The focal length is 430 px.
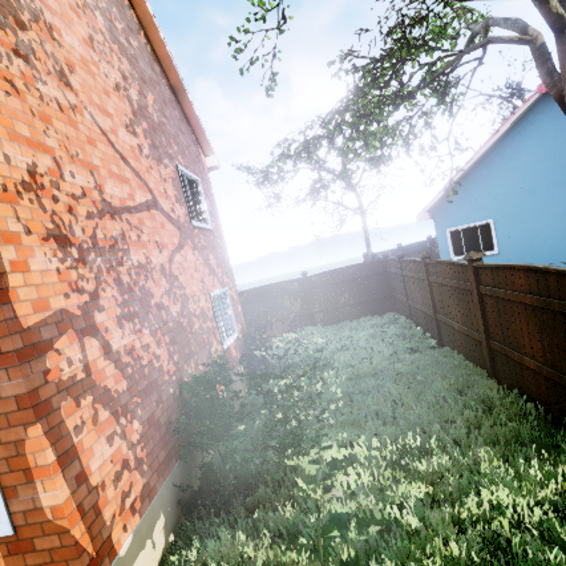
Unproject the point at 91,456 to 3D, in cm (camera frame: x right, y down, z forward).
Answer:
(-188, 171, 398)

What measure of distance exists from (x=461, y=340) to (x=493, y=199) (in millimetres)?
10043

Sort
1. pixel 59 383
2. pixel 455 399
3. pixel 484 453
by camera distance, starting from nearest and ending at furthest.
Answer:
1. pixel 59 383
2. pixel 484 453
3. pixel 455 399

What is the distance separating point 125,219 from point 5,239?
8.67ft

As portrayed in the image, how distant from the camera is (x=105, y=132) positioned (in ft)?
20.6

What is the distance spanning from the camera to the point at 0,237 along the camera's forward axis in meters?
3.56

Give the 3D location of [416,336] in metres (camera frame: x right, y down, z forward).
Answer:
(3.93, 1.65, 12.64)

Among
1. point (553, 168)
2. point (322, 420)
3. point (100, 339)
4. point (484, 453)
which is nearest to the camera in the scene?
point (100, 339)

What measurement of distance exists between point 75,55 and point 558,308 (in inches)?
280

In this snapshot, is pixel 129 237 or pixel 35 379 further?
pixel 129 237

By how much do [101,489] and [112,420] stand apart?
2.41 ft

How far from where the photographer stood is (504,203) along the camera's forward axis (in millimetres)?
17234

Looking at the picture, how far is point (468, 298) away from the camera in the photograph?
8.67m

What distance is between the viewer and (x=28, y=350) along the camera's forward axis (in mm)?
3525

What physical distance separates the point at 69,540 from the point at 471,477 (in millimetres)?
4435

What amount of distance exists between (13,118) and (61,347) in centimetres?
227

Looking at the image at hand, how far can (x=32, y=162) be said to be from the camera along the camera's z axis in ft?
14.1

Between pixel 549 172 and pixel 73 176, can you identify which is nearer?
pixel 73 176

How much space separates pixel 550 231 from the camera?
53.3ft

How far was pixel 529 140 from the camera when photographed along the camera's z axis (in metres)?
16.2

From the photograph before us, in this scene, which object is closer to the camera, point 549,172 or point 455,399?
point 455,399

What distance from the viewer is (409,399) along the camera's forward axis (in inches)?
299

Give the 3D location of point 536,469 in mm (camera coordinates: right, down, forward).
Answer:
(2939, 2195, 4907)
